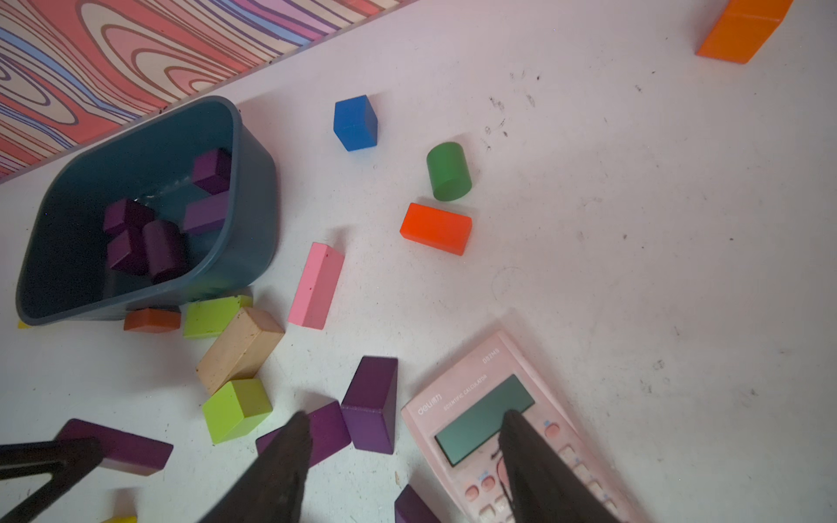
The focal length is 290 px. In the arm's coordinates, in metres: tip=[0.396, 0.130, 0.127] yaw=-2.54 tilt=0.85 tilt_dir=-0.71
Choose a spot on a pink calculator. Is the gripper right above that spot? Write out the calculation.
Pink calculator: at (454, 412)
Where the gripper would land: (449, 403)
Gap right in the image ~ 0.002 m
Gap up in the image ~ -0.005 m
Image right, in the arm's axes = (cos(yaw), sin(yaw)) = (cos(-2.54), sin(-2.54)) = (-0.824, -0.566)
Image up, in the arm's axes = (-sin(yaw), cos(yaw)) = (0.566, -0.824)
Move = gap right * image right + gap up * image up = 0.002 * (-0.824, -0.566) + (-0.005) * (0.566, -0.824) = (-0.004, 0.003) m
New position = tip + move = (0.396, 0.130) + (-0.004, 0.003) = (0.392, 0.133) m
Distance to move = sqrt((-0.004)**2 + 0.003**2) = 0.005 m
Lined up (within 0.02 m)? 0.005 < 0.02, so yes
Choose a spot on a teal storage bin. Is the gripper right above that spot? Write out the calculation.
Teal storage bin: at (137, 168)
Where the gripper would land: (449, 403)
Gap right in the image ~ -0.326 m
Gap up in the image ~ 0.212 m
Image right, in the arm's axes = (cos(yaw), sin(yaw)) = (cos(-2.54), sin(-2.54)) = (-0.824, -0.566)
Image up, in the arm's axes = (-sin(yaw), cos(yaw)) = (0.566, -0.824)
Move = gap right * image right + gap up * image up = -0.326 * (-0.824, -0.566) + 0.212 * (0.566, -0.824) = (0.389, 0.010) m
New position = tip + move = (0.396, 0.130) + (0.389, 0.010) = (0.785, 0.140) m
Distance to move = sqrt(0.389**2 + 0.010**2) = 0.389 m
Lined up (within 0.02 m)? 0.389 >= 0.02, so no
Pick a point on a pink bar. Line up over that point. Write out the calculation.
Pink bar: at (321, 273)
Where the gripper would land: (449, 403)
Gap right in the image ~ -0.095 m
Gap up in the image ~ 0.085 m
Image right, in the arm's axes = (cos(yaw), sin(yaw)) = (cos(-2.54), sin(-2.54)) = (-0.824, -0.566)
Image up, in the arm's axes = (-sin(yaw), cos(yaw)) = (0.566, -0.824)
Move = gap right * image right + gap up * image up = -0.095 * (-0.824, -0.566) + 0.085 * (0.566, -0.824) = (0.126, -0.016) m
New position = tip + move = (0.396, 0.130) + (0.126, -0.016) = (0.522, 0.114) m
Distance to move = sqrt(0.126**2 + (-0.016)**2) = 0.127 m
Lined up to begin with (within 0.02 m)? 0.127 >= 0.02, so no
